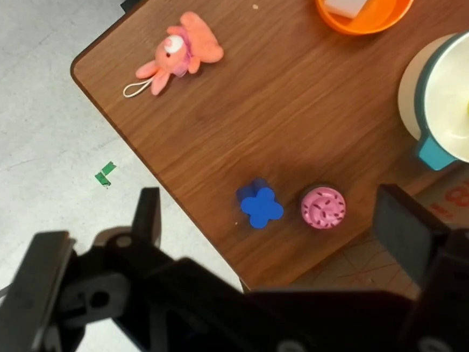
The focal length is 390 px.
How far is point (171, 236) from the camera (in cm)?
120.8
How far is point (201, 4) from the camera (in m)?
0.39
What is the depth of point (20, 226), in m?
1.20
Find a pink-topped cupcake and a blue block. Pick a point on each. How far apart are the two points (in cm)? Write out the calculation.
Pink-topped cupcake: at (324, 204), depth: about 38.5 cm
Blue block: at (259, 204), depth: about 39.1 cm
Difference across the image: about 6.2 cm
Depth difference = 39.1 - 38.5 = 0.6 cm
Straight-line distance = sqrt(difference across the image^2 + depth difference^2) = sqrt(6.2^2 + 0.6^2) = 6.2 cm
